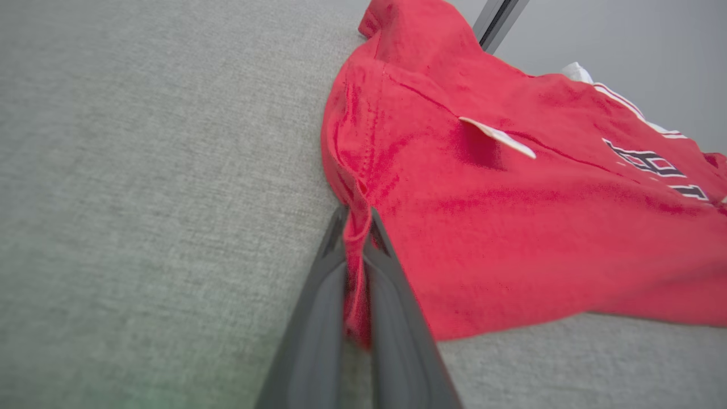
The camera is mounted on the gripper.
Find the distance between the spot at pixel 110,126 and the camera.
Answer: 10.3 cm.
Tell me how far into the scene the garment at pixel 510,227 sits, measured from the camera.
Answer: 12.5 cm.
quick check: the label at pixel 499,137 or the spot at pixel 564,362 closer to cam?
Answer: The spot at pixel 564,362.
